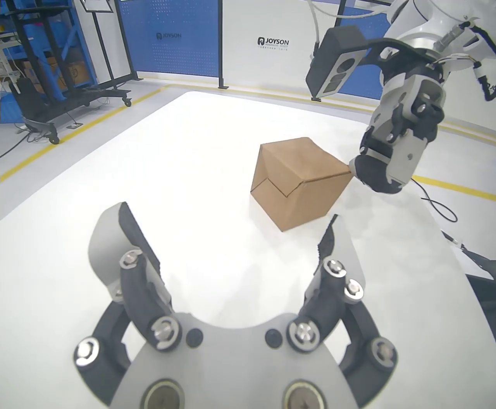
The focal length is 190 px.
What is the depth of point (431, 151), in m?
1.772
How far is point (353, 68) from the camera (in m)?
0.182
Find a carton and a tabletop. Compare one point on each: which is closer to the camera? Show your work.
Carton: at (297, 182), depth ≈ 19.2 cm
Tabletop: at (155, 155), depth ≈ 33.3 cm
Depths: 19.2 < 33.3
Answer: carton
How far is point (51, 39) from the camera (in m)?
1.493
